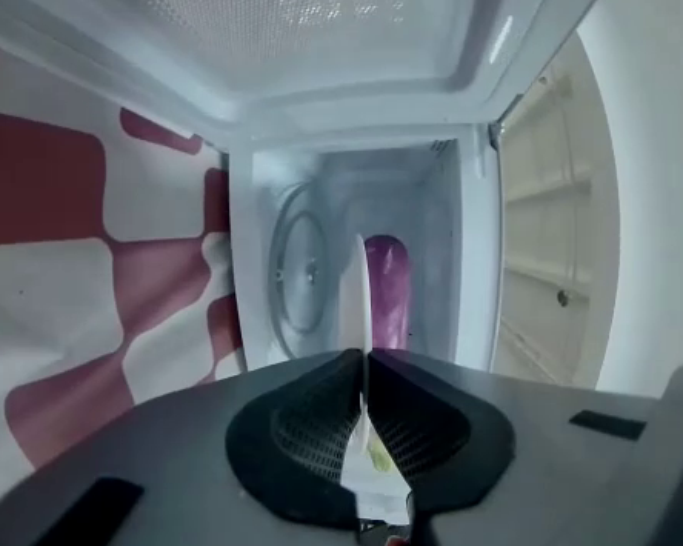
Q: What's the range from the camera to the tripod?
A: There isn't a tripod in this view.
Q: Find the eggplant and give the pixel.
A: 386,286
